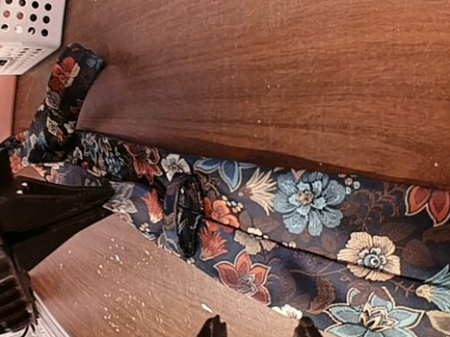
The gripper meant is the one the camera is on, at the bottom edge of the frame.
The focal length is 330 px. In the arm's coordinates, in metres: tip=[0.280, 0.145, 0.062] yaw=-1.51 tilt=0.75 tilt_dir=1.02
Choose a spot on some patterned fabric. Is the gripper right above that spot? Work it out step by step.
Patterned fabric: at (437, 279)
Where the gripper would land: (323, 285)
Error right in the image ~ 0.047 m
Error up in the image ~ 0.008 m
Image right, in the arm's axes = (cos(yaw), sin(yaw)) = (cos(-1.51), sin(-1.51)) = (0.061, -0.998)
Image up, in the arm's axes = (-sin(yaw), cos(yaw)) = (0.998, 0.061)
Move = error right * image right + error up * image up = 0.047 * (0.061, -0.998) + 0.008 * (0.998, 0.061) = (0.011, -0.046) m
Goal = tip + move = (0.280, 0.145) + (0.011, -0.046) = (0.291, 0.099) m
Length of the move = sqrt(0.011**2 + (-0.046)**2) = 0.047 m
Lined up (within 0.02 m)? 0.047 >= 0.02, so no
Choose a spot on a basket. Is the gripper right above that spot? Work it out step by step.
Basket: at (24, 36)
Where the gripper would land: (323, 285)
Error right in the image ~ -0.288 m
Error up in the image ~ 0.182 m
Image right, in the arm's axes = (cos(yaw), sin(yaw)) = (cos(-1.51), sin(-1.51)) = (0.061, -0.998)
Image up, in the arm's axes = (-sin(yaw), cos(yaw)) = (0.998, 0.061)
Move = error right * image right + error up * image up = -0.288 * (0.061, -0.998) + 0.182 * (0.998, 0.061) = (0.164, 0.299) m
Goal = tip + move = (0.280, 0.145) + (0.164, 0.299) = (0.444, 0.444) m
Length of the move = sqrt(0.164**2 + 0.299**2) = 0.341 m
Lined up (within 0.02 m)? 0.341 >= 0.02, so no
